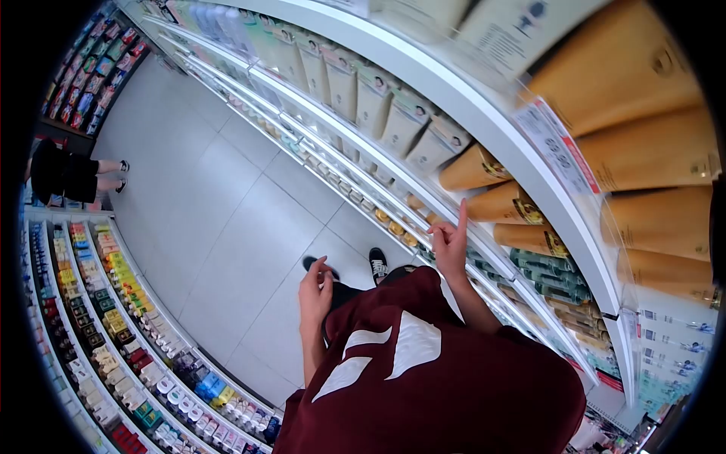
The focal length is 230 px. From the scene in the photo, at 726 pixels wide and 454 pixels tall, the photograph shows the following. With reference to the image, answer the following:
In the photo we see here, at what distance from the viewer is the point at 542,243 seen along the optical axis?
32.3 cm

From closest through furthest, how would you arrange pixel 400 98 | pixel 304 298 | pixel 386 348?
pixel 400 98, pixel 386 348, pixel 304 298

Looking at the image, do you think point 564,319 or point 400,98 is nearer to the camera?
point 400,98

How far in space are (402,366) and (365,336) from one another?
0.132m

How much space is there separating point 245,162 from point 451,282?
5.090 ft

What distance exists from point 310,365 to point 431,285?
0.351m

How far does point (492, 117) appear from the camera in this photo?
0.508 feet

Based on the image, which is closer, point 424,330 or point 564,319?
point 424,330

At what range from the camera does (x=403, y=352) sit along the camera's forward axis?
271mm

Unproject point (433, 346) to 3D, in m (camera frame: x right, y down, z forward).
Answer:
(0.073, 0.143, 0.258)

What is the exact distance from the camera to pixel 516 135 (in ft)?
0.514

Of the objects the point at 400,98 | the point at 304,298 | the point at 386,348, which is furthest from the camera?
the point at 304,298

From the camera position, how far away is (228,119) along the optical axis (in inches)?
51.69

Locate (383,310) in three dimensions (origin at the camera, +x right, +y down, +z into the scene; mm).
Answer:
(17, 147, 420)

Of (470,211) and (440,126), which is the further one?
(470,211)

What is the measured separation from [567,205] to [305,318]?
475mm

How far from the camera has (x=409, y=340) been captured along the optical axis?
0.943 feet

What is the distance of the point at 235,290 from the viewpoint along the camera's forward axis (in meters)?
1.416

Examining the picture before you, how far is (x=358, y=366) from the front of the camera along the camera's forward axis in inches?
10.67

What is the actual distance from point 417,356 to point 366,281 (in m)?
1.277

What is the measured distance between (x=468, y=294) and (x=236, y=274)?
153.2 cm

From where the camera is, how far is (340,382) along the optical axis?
251 mm

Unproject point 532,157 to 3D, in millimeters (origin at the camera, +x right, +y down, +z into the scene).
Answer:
(137, -65, 159)
